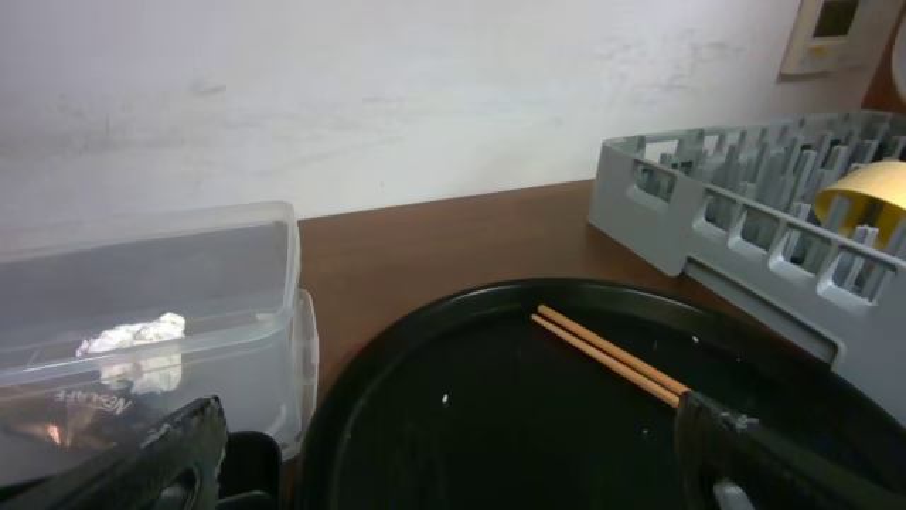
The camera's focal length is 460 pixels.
Is the white tissue left or right of the robot hand? Tell me briefly.
For the white tissue, it's left.
What's the distance from my viewpoint to the white tissue? I need it in meters. Round it. Tell me briefly.
Roughly 0.23 m.
